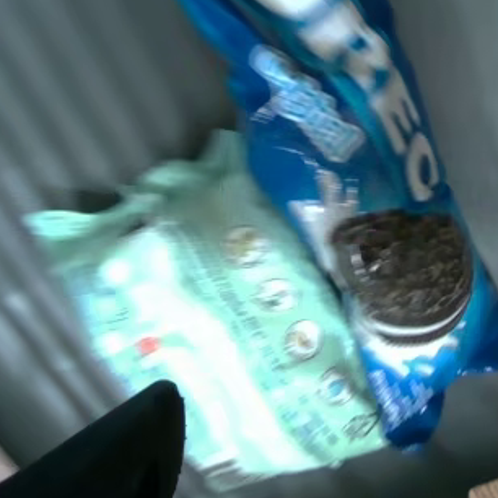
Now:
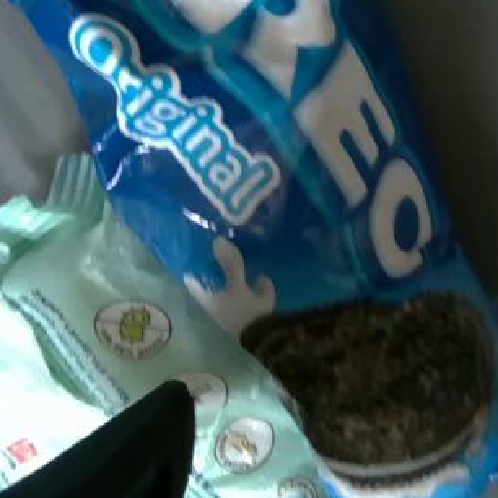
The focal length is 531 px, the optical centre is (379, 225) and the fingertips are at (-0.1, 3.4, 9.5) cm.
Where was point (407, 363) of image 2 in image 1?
[424, 255]
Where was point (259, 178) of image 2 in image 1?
[352, 138]
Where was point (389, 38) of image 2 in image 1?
[410, 72]
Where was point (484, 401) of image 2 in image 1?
[468, 291]
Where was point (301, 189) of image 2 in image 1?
[373, 145]
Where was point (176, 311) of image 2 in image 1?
[274, 234]
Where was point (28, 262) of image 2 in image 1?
[179, 202]
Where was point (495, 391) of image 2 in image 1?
[474, 286]
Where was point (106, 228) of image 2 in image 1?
[236, 177]
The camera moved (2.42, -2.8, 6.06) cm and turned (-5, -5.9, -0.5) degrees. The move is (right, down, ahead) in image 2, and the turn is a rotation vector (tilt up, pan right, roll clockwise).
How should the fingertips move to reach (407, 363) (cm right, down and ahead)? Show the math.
Same point in image 1: (424, 255)
Lens distortion: small
With the camera's turn undone = (424, 255) rotated by (5, 5.9, 0.5) degrees = (480, 209)
Shift in y = 209 − 363 = -154 px
Pixels from centre = 209 − 225 = -16 px
Depth = (focal length × move down − pixels from centre × move ahead) / shift = (531 × (-2.8) − (-16) × 6.06) / (-154) = (-1486.8 − (-96.96)) / (-154) = -1389.84 / (-154) = 9.0 cm
Right of the camera = (x − centre x) × depth / focal length = (407 − 379) × 9.0 / 531 = 0.5 cm
Down from the camera = (y − centre y) × depth / focal length = (363 − 225) × 9.0 / 531 = 2.3 cm
From the fingertips = (right, down, depth) − fingertips = (0.5, 2.3, 9.0) − (-0.1, 3.4, 9.5) = (0.6, -1.1, -0.5) cm
Between the fingers? maybe
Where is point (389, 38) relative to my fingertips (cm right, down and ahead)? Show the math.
Same point in image 1: (410, 72)
Lens distortion: small
With the camera's turn undone = (410, 72) rotated by (5, 5.9, 0.5) degrees = (469, 19)
Shift in x = 469 − 389 = 80 px
Pixels from centre = 469 − 379 = 90 px
Depth = (focal length × move right − pixels from centre × move ahead) / shift = (531 × 2.42 − 90 × 6.06) / 80 = (1285.02 − 545.4) / 80 = 739.62 / 80 = 9.2 cm
Right of the camera = (x − centre x) × depth / focal length = (389 − 379) × 9.2 / 531 = 0.2 cm
Down from the camera = (y − centre y) × depth / focal length = (38 − 225) × 9.2 / 531 = -3.2 cm
From the fingertips = (right, down, depth) − fingertips = (0.2, -3.2, 9.2) − (-0.1, 3.4, 9.5) = (0.3, -6.6, -0.3) cm
Between the fingers? no
